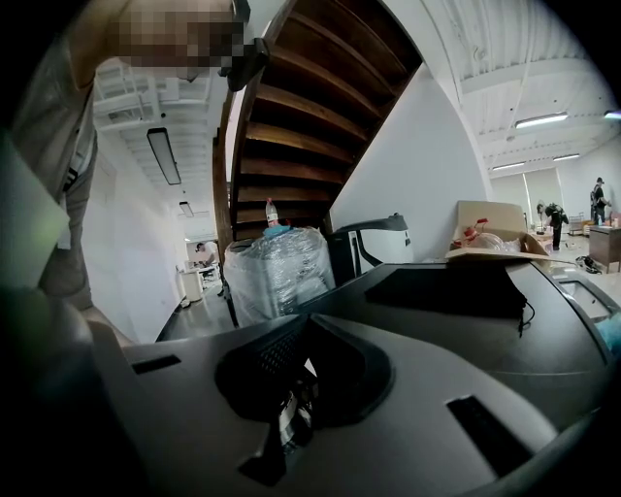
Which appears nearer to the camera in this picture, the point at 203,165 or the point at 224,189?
the point at 224,189

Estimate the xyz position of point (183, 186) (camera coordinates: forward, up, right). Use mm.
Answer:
(2394, 1244, -2686)

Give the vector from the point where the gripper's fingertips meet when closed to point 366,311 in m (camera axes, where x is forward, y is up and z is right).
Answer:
(0.181, -0.087, 0.125)

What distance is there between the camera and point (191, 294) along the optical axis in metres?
3.168

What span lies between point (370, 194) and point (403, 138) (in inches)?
25.76

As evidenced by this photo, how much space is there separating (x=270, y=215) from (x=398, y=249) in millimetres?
910

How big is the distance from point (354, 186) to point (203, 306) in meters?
3.778

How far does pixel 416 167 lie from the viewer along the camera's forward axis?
105.5 cm

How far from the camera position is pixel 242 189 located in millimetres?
1216

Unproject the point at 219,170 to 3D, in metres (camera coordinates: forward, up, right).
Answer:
(1.311, 0.802, -0.971)

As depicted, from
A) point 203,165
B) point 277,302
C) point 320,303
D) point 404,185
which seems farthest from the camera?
point 203,165

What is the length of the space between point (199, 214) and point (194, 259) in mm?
1763

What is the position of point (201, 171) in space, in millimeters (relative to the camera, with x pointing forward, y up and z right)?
(2129, 1354, -1996)

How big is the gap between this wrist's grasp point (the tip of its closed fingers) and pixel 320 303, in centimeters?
28.9

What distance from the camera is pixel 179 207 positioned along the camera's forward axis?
330.6 cm

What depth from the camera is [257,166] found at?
1.072 meters

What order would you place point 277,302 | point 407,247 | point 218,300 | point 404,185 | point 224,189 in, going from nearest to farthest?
point 277,302 < point 407,247 < point 404,185 < point 224,189 < point 218,300

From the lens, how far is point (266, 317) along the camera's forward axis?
2.054ft

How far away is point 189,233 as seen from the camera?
4.306 metres

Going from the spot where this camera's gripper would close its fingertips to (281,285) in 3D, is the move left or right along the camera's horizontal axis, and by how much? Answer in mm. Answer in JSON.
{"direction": "left", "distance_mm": 125}

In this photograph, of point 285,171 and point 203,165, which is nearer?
point 285,171

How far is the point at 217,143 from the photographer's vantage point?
50.31 inches

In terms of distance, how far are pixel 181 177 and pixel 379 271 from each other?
11.085ft

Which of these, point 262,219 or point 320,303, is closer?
point 320,303

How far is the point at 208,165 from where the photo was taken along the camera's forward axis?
2042mm

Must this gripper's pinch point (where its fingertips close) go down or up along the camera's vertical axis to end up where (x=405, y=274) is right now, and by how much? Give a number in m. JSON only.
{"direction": "down", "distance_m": 0.044}

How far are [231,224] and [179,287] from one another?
3.433 m
